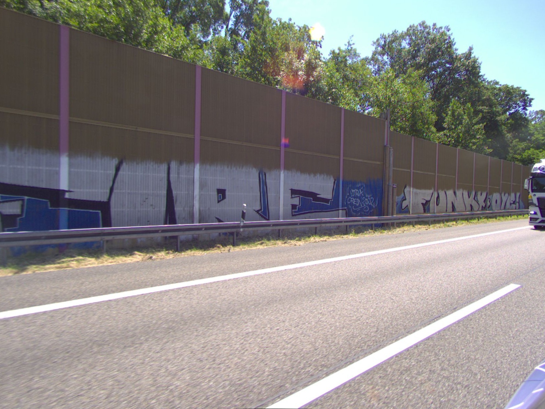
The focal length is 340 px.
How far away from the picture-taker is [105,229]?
8.38m

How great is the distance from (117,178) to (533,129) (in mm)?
85823

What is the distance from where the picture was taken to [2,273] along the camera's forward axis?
6823 millimetres

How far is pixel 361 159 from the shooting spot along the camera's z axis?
17972 mm

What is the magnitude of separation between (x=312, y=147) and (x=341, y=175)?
2405mm

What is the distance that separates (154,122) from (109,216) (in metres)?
3.20

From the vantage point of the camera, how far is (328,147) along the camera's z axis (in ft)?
53.7

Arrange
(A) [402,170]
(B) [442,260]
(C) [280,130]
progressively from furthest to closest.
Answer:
(A) [402,170] > (C) [280,130] > (B) [442,260]

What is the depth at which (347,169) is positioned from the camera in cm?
1730

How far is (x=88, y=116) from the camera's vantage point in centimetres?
971

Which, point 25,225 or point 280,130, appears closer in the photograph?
point 25,225

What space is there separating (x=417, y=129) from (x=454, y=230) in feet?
35.1

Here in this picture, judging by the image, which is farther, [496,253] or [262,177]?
[262,177]

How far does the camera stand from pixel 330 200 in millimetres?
16521

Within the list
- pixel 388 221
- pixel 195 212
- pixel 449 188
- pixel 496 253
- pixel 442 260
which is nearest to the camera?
pixel 442 260

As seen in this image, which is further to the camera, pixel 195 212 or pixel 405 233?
pixel 405 233

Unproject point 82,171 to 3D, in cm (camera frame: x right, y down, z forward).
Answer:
(-540, -90, 966)

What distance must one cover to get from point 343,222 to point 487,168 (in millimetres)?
27695

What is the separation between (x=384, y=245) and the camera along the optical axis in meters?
11.3

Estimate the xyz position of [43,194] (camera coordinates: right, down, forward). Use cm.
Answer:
(-612, -26, 911)

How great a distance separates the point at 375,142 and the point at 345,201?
13.2ft

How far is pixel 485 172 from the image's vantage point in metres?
33.7

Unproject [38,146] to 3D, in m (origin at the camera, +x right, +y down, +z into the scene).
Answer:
(-6.16, -1.47, 8.96)
